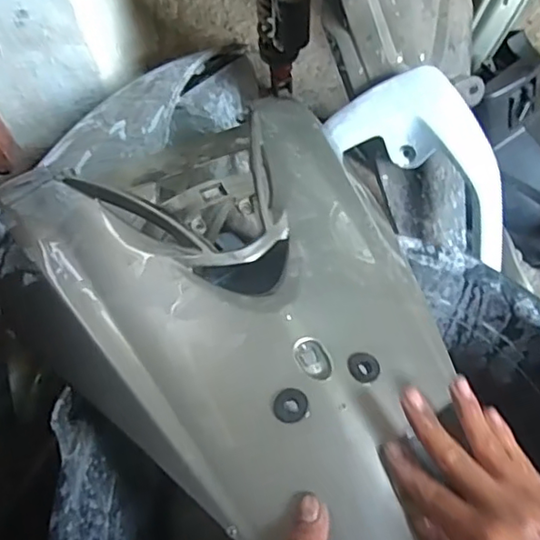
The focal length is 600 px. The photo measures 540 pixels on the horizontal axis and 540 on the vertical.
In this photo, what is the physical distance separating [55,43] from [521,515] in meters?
0.762

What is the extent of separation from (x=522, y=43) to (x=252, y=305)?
616 mm

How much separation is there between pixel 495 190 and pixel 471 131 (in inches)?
2.90

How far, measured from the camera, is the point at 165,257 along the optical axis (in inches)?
19.02

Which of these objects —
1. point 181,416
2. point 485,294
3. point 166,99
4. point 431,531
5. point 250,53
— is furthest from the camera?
point 250,53

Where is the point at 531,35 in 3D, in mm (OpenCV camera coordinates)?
(469, -422, 1043)

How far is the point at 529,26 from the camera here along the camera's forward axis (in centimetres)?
105.9

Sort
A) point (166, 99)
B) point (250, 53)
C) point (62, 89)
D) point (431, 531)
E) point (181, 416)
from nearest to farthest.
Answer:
point (431, 531)
point (181, 416)
point (166, 99)
point (62, 89)
point (250, 53)

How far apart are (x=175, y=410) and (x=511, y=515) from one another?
0.226 m

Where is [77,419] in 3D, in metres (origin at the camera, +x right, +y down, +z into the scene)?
(-0.153, 0.119, 0.494)

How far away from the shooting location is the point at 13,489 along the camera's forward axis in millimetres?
709

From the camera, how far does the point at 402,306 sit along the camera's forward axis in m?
0.492

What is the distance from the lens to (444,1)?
649 millimetres

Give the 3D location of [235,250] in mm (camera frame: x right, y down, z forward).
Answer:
(-26, -16, 473)

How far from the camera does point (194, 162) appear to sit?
0.550 meters

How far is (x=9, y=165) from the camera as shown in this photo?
2.908 feet

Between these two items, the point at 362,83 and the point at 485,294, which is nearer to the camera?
the point at 485,294

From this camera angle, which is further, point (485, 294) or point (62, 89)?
point (62, 89)

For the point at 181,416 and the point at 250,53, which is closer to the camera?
the point at 181,416

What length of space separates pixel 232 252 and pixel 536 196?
0.536 meters

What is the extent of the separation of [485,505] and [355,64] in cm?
48.9

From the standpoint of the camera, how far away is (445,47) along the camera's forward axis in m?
0.678

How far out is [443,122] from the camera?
653 millimetres
